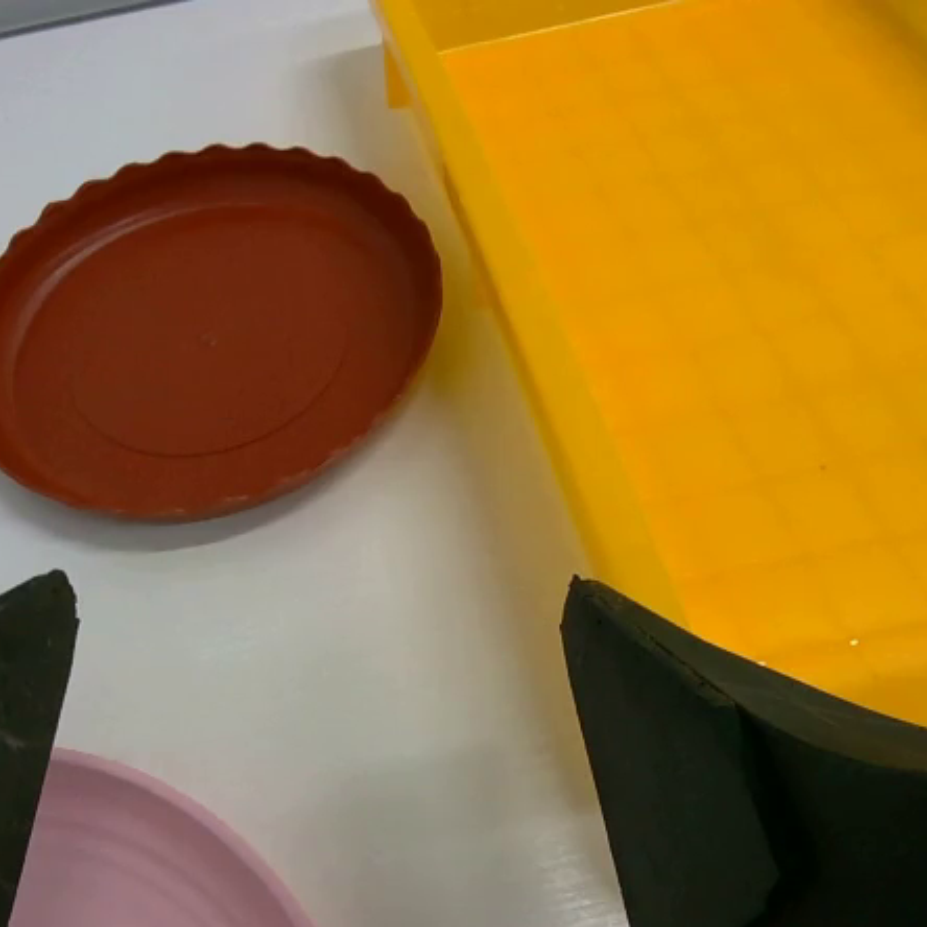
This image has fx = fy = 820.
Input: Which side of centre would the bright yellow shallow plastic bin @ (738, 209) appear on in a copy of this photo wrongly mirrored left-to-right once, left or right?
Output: left
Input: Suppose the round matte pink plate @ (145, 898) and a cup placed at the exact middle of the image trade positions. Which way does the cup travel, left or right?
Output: left
